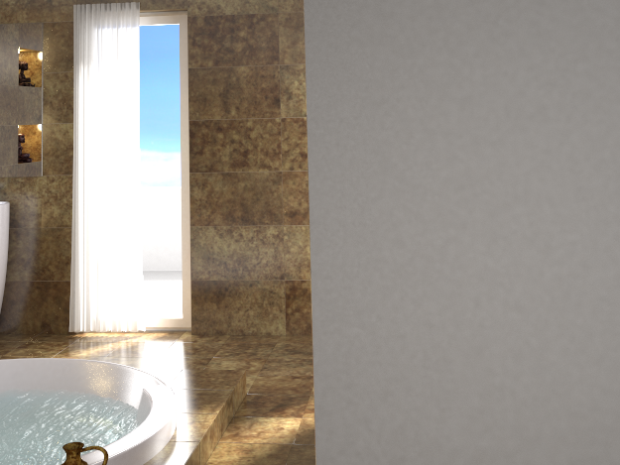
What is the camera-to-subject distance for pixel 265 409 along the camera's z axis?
4.52 metres

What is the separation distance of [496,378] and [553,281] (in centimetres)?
24

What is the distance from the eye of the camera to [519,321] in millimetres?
1929

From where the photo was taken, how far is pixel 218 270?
594cm

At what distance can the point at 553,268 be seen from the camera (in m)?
1.91

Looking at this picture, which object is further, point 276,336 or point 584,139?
point 276,336

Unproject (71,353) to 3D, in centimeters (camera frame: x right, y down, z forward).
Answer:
(-148, 73, 564)

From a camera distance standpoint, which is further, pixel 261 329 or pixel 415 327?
pixel 261 329

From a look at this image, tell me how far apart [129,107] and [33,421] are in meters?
2.37

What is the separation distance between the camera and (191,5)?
5.73 metres

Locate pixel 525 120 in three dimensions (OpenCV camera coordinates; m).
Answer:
(0.47, -0.24, 1.87)

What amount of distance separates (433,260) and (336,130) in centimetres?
35

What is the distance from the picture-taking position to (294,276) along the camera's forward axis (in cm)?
589

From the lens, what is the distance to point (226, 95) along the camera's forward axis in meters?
5.78

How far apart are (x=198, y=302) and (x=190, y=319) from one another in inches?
7.3

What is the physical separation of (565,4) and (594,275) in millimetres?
581

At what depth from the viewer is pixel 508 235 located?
1.91 meters

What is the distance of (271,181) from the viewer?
19.1 feet

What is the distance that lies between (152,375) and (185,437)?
0.64 m

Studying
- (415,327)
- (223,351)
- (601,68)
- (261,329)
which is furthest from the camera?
(261,329)

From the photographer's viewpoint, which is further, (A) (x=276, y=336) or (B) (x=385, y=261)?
(A) (x=276, y=336)

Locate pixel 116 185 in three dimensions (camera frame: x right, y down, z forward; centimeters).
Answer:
(-132, -32, 594)

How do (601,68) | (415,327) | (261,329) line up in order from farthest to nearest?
(261,329)
(415,327)
(601,68)
